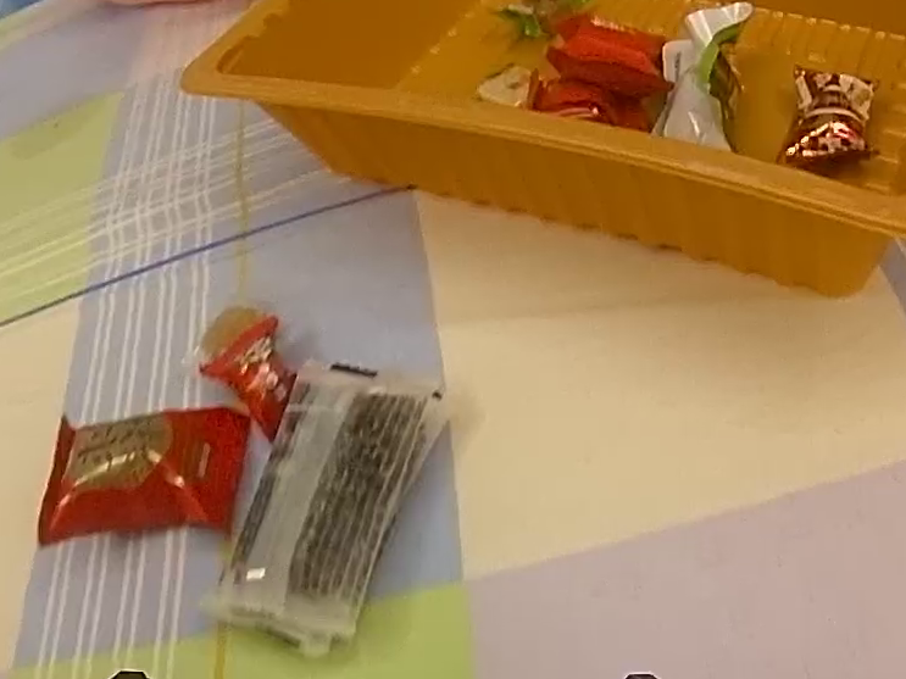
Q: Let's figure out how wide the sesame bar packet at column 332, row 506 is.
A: 4.1 cm.
